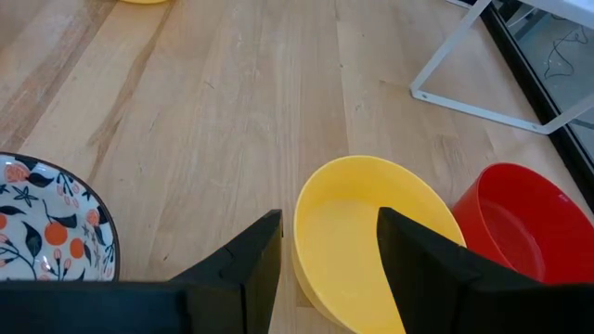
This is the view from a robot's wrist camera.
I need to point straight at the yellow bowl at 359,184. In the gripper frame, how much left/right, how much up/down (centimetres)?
3.5 to the right, then 3.6 down
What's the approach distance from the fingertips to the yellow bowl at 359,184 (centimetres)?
11.3
